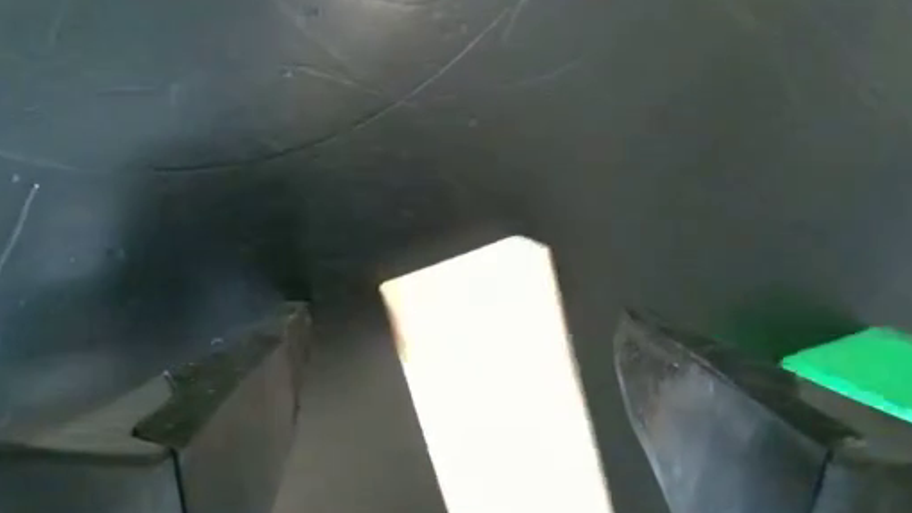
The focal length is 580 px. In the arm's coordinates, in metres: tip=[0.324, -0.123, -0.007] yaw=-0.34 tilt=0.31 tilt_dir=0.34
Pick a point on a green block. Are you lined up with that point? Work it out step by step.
Green block: at (909, 378)
Spot straight below the gripper: (468, 332)
Error right in the picture ≈ 0.083 m
Error up in the picture ≈ -0.010 m
Picture right, in the arm's axes = (cos(yaw), sin(yaw)) = (cos(-0.34), sin(-0.34)) = (0.943, -0.333)
Picture up, in the arm's axes = (-sin(yaw), cos(yaw)) = (0.333, 0.943)
Move = error right × picture right + error up × picture up = 0.083 × (0.943, -0.333) + (-0.010) × (0.333, 0.943) = (0.075, -0.037) m
Goal = tip + move = (0.324, -0.123) + (0.075, -0.037) = (0.399, -0.160) m
Length of the move = √(0.075² + (-0.037)²) = 0.084 m
Lined up (within 0.02 m)? 0.084 ≥ 0.02, so no
